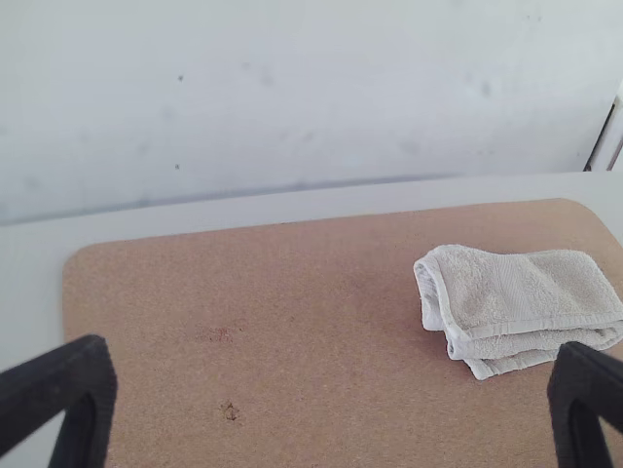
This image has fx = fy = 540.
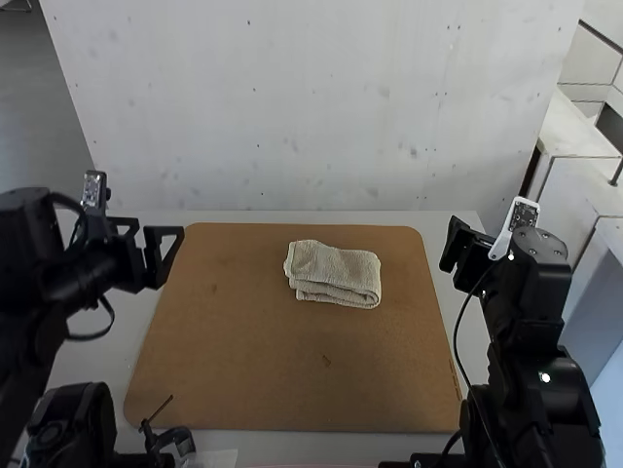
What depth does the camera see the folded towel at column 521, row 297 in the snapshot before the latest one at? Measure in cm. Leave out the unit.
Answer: 44.4
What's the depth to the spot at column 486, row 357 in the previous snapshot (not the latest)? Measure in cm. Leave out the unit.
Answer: 42.0
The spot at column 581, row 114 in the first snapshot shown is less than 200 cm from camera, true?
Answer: Yes
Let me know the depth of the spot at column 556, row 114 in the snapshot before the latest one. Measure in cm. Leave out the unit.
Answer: 100.0
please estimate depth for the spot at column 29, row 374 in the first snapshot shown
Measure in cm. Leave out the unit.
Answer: 6.5
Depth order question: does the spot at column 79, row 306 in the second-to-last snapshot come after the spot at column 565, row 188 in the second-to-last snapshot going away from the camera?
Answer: No
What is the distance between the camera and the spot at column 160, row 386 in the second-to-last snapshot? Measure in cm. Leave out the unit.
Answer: 36.0
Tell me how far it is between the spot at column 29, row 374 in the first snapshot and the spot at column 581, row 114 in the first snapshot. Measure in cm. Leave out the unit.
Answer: 116.5
